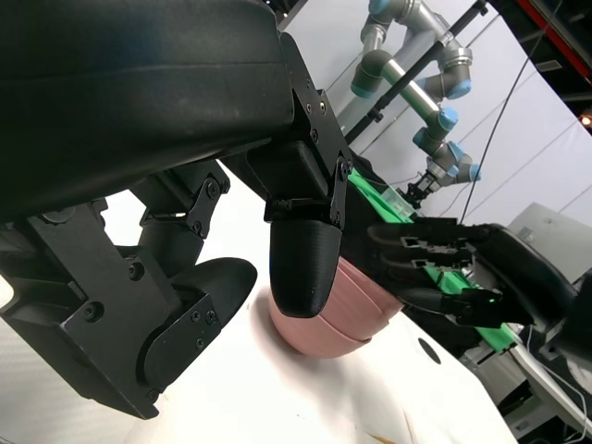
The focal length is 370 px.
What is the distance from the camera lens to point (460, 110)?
213.0 centimetres

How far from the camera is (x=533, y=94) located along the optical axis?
2.089 meters

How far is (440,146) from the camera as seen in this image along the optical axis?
1.387 m

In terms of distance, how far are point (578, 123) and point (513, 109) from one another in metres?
0.412

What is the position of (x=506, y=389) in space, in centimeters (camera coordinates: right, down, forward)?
(80.5, 66.0, 142.4)

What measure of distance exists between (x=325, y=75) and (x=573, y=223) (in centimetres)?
141.8

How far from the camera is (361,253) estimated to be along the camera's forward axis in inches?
41.12

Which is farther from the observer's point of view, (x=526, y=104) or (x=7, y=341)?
(x=526, y=104)

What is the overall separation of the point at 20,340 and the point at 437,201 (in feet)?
7.174

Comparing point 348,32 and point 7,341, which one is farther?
point 348,32

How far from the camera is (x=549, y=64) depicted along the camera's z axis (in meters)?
3.856

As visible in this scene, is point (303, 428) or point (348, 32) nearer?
point (303, 428)

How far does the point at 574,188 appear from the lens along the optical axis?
89.48 inches

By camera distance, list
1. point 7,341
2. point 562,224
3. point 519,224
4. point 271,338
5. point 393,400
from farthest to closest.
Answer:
point 519,224 > point 562,224 > point 393,400 > point 271,338 > point 7,341

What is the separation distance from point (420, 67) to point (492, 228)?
0.737 m

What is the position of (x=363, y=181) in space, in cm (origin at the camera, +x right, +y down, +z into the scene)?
(19.3, -12.3, 112.4)

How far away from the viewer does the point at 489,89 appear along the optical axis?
82.09 inches

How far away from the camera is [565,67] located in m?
3.807

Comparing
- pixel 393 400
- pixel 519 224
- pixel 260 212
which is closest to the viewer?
pixel 393 400

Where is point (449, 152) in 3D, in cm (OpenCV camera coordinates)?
(56.3, -26.5, 138.9)

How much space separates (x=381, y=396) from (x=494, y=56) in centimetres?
219.5

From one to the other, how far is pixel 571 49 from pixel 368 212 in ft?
12.859

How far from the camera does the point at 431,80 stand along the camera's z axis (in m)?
1.778
